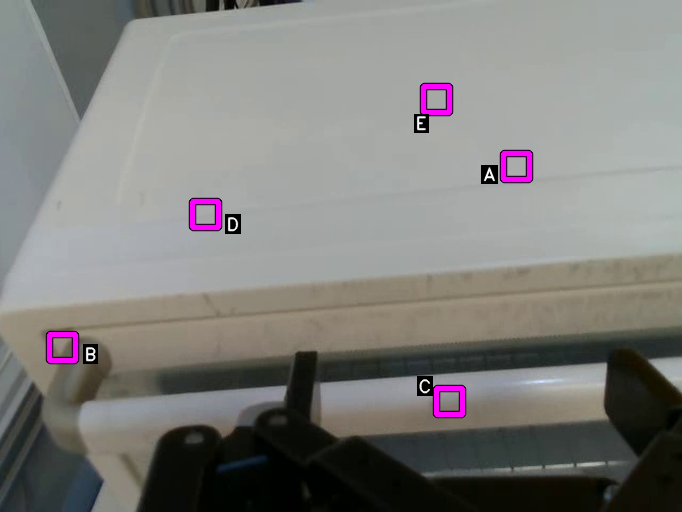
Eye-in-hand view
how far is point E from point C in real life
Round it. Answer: 0.19 metres
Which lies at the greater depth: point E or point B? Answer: point E
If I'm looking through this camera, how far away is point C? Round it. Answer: 0.27 metres
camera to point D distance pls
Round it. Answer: 0.33 metres
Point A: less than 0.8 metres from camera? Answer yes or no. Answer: yes
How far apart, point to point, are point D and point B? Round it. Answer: 0.09 metres
